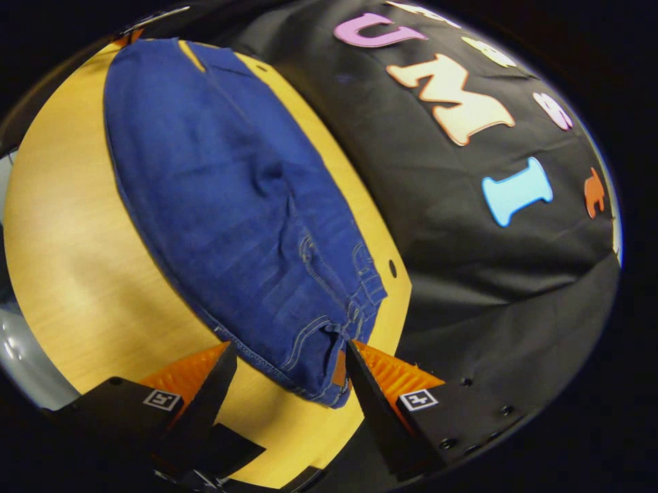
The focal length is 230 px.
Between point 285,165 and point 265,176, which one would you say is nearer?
point 265,176

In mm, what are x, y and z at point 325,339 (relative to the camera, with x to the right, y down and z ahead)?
(-1, 109, 207)

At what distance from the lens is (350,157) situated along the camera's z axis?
629mm

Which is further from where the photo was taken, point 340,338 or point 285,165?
point 285,165

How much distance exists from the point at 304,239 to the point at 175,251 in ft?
0.530

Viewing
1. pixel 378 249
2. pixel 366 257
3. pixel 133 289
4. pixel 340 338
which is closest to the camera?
pixel 133 289

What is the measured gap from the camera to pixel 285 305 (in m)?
0.197

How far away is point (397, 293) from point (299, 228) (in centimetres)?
37.7

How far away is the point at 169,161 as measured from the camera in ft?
0.488

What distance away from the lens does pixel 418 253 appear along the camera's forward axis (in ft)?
2.202

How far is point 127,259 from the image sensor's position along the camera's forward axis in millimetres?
104

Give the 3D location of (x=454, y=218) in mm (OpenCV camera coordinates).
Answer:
(376, -95, 567)

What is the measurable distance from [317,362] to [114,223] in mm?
224

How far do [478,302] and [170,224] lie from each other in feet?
2.757

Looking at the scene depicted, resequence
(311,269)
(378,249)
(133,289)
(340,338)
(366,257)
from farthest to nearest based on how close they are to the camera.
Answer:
(378,249) > (366,257) > (311,269) > (340,338) > (133,289)

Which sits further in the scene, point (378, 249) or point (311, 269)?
point (378, 249)

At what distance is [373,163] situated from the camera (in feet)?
1.997

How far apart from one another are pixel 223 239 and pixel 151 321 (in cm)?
10.1

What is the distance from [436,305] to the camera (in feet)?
2.281

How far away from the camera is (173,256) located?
13.3 centimetres

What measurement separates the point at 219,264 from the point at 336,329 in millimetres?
141

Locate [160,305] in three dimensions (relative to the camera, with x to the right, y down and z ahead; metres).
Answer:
(-0.116, 0.048, 0.114)

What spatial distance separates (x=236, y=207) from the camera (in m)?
0.202
